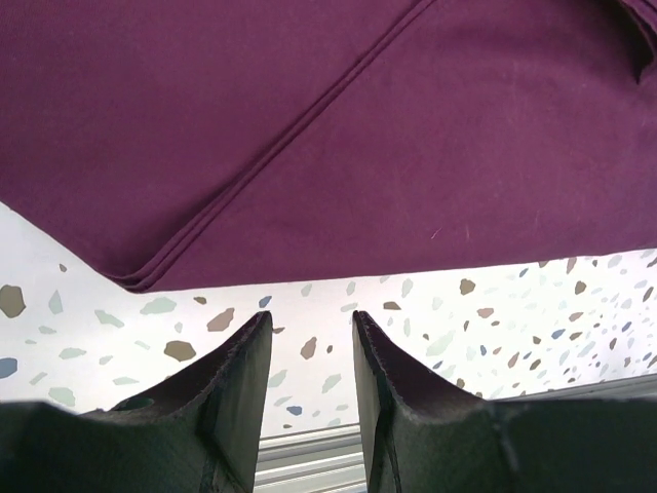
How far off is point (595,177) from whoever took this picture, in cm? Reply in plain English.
Point (595,177) sits 34.2 centimeters from the camera.
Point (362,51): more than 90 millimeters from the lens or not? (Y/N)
Y.
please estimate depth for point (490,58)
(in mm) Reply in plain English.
Point (490,58) has a depth from the camera of 258 millimeters.
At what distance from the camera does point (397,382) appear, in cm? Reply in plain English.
From where the picture was taken, point (397,382) is about 8.4 centimeters away.
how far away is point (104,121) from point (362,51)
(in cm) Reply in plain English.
In the real scene, point (362,51) and point (104,121) are separated by 14.3 centimeters, point to point.
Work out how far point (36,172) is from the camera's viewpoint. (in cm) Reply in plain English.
The z-distance from the camera to point (36,172) is 19.5 centimeters.
